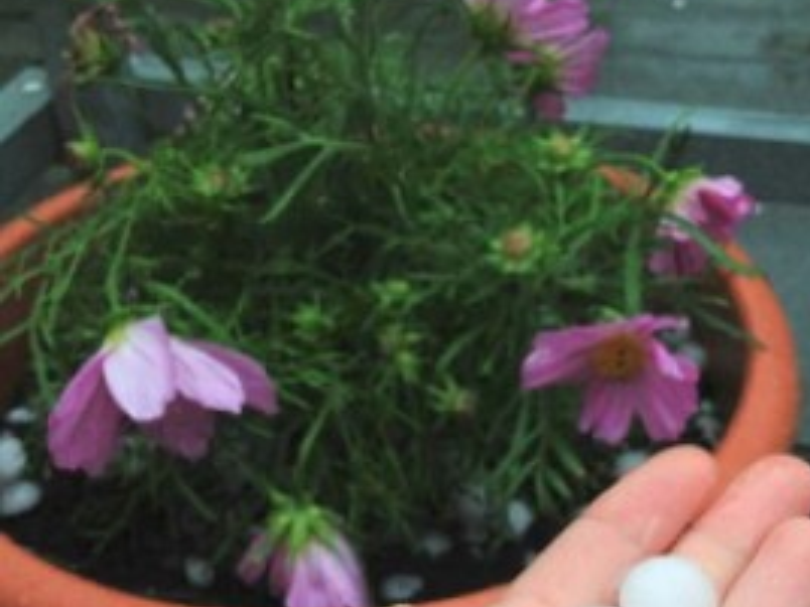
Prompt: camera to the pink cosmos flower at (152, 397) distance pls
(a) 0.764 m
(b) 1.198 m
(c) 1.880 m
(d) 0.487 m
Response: d

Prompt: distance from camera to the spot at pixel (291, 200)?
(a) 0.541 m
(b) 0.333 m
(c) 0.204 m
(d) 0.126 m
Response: a

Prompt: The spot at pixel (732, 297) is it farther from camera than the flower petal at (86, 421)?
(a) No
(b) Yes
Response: b

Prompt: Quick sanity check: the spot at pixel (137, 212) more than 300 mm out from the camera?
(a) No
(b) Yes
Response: b

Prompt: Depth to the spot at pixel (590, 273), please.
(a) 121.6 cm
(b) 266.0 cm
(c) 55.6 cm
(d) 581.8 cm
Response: c

